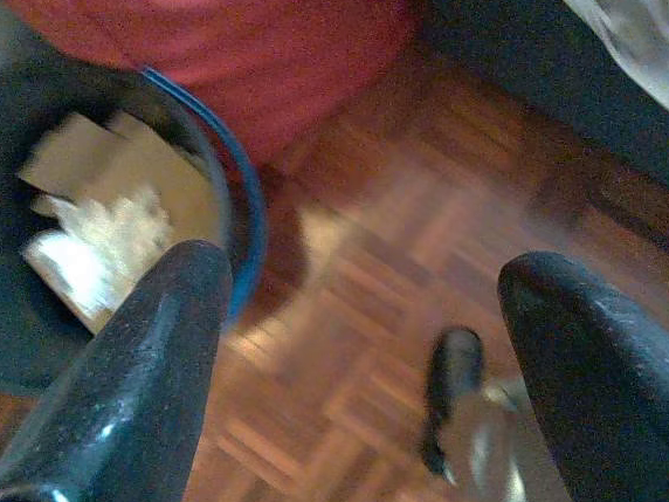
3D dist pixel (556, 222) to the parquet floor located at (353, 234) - 28.4 cm
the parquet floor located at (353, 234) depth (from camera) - 65.4 cm
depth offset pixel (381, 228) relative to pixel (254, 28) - 21.6 cm
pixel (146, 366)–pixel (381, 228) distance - 60.3 cm
